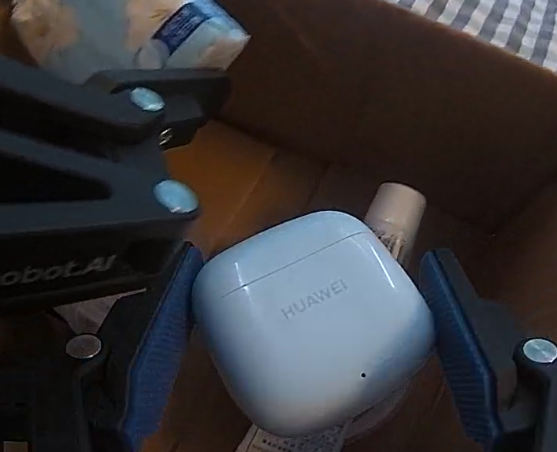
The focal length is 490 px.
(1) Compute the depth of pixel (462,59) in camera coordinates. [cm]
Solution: 14.0 centimetres
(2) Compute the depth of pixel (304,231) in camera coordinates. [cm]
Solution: 11.2 centimetres
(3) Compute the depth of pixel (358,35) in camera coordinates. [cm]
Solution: 15.3 centimetres
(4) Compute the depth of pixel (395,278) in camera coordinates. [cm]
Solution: 10.6 centimetres
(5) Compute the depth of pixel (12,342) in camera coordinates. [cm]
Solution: 17.6 centimetres
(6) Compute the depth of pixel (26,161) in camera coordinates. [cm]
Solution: 6.6 centimetres
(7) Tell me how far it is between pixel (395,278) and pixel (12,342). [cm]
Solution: 15.7 centimetres
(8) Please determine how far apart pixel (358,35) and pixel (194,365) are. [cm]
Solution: 14.8 centimetres
